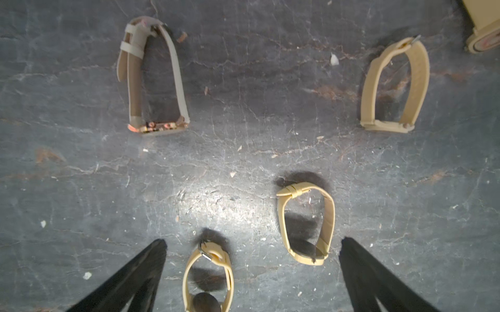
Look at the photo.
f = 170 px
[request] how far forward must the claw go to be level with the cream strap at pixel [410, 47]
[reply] ~3.9 inches
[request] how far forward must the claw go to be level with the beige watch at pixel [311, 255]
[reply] ~1.8 inches
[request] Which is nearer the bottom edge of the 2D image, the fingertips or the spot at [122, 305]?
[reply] The spot at [122, 305]
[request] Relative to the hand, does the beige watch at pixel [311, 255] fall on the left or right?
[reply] Right
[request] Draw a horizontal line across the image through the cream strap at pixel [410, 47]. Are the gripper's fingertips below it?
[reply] Yes
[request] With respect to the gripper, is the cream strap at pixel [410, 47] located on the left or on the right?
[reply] Right
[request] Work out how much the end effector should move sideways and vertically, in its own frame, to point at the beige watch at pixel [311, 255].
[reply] 2.2 inches to the right, 2.8 inches down
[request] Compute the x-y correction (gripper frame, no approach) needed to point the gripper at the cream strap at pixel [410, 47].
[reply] 5.0 inches to the right, 3.7 inches up
